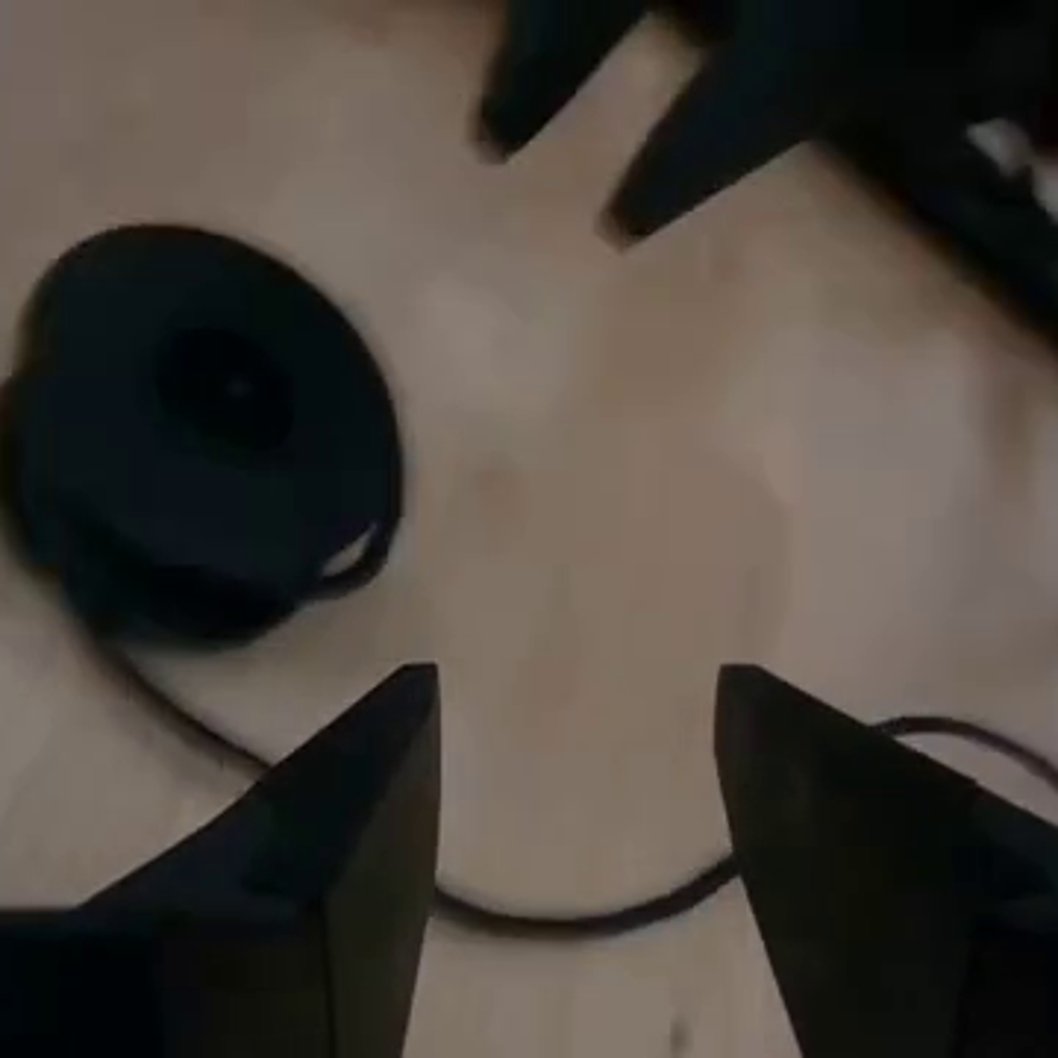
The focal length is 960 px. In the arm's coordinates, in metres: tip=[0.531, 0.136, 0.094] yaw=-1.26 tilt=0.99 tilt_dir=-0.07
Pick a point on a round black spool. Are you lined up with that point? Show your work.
Round black spool: at (177, 559)
Spot straight below the gripper: (323, 847)
Gap right in the image ≈ -0.038 m
Gap up in the image ≈ 0.036 m
Image right, in the arm's axes = (cos(yaw), sin(yaw)) = (cos(-1.26), sin(-1.26)) = (0.306, -0.952)
Image up, in the arm's axes = (-sin(yaw), cos(yaw)) = (0.952, 0.306)
Move = gap right × image right + gap up × image up = -0.038 × (0.306, -0.952) + 0.036 × (0.952, 0.306) = (0.023, 0.047) m
Goal = tip + move = (0.531, 0.136) + (0.023, 0.047) = (0.554, 0.183) m
Length of the move = √(0.023² + 0.047²) = 0.052 m
Lined up (within 0.02 m)? 0.052 ≥ 0.02, so no
